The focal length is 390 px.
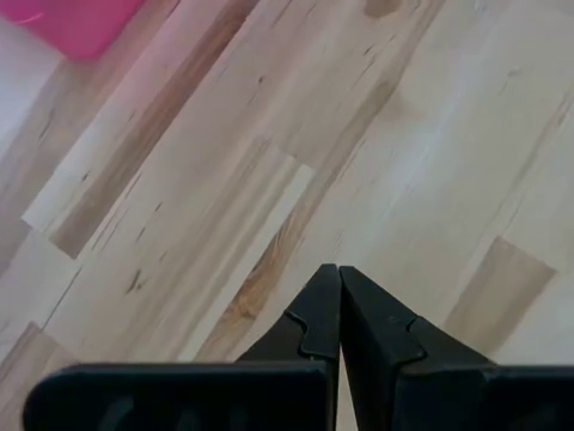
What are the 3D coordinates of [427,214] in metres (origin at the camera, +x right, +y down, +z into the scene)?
(0.072, 0.000, 0.195)

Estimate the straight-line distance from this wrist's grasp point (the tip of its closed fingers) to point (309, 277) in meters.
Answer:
0.091

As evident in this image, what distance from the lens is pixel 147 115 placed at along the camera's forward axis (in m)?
0.231

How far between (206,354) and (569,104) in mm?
229

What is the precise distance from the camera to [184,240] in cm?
21.4

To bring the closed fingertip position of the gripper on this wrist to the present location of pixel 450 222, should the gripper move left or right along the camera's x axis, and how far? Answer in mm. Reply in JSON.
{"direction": "right", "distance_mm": 67}

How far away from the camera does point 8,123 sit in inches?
9.67

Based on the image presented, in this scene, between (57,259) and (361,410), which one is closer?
(361,410)

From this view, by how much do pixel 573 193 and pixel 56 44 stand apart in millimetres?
293

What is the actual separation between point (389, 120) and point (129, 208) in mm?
152

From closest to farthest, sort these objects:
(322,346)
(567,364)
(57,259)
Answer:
(322,346), (567,364), (57,259)

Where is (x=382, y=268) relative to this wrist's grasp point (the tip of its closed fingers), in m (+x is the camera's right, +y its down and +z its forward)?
(0.032, 0.007, 0.085)

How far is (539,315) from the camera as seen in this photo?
0.582ft

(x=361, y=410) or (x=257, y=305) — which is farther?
(x=257, y=305)

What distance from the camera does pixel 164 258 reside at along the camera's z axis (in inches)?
8.41

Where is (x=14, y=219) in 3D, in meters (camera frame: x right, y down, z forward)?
(-0.158, 0.002, 0.232)

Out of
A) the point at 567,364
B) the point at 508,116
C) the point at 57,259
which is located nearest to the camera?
the point at 567,364

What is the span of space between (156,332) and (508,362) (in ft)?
0.580

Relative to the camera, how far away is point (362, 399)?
7.7 centimetres

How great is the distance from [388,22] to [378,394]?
21.1cm

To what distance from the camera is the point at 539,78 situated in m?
0.198

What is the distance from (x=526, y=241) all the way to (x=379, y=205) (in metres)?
0.074

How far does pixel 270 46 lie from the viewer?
227mm

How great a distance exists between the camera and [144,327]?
0.208 meters

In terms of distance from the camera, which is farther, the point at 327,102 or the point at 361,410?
the point at 327,102

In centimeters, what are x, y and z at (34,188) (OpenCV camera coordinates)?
(-14.8, -1.6, 23.4)

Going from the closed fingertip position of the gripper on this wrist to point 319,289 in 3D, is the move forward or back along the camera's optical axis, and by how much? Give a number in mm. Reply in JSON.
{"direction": "back", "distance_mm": 21}
